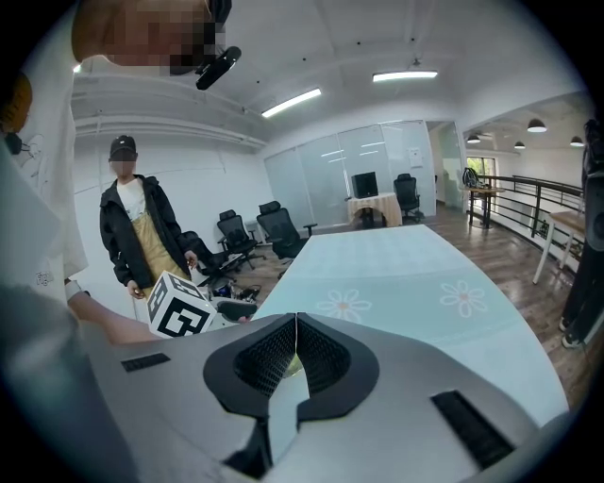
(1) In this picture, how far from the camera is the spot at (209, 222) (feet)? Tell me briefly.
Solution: It's roughly 8.0 feet from the lens.
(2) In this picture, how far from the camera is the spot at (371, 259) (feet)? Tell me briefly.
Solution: It's roughly 2.0 feet from the lens.
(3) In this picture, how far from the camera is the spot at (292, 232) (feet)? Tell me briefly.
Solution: It's roughly 7.0 feet from the lens.
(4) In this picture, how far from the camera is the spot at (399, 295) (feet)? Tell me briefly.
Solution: It's roughly 1.2 feet from the lens.
